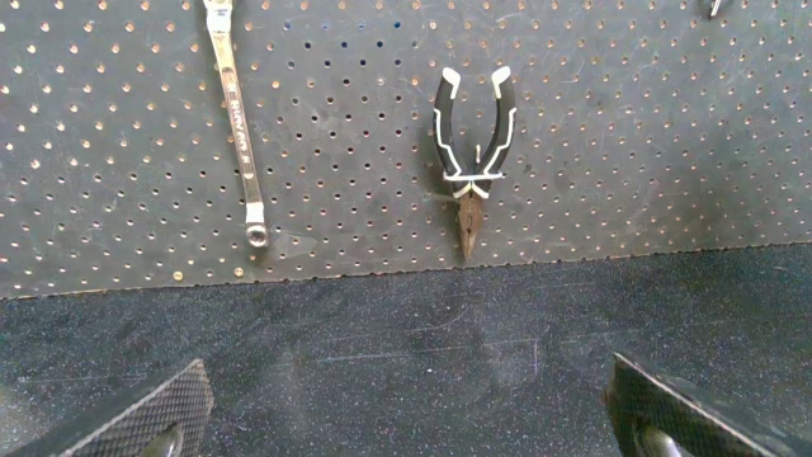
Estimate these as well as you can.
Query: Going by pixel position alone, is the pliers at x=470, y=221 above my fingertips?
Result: yes
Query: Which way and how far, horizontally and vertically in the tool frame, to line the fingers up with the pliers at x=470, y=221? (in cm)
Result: 5 right and 8 down
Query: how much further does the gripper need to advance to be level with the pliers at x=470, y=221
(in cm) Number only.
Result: 25
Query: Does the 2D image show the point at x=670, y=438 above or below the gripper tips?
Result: below
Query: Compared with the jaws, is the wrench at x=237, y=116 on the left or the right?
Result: left
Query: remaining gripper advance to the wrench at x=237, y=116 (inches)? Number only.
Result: 9
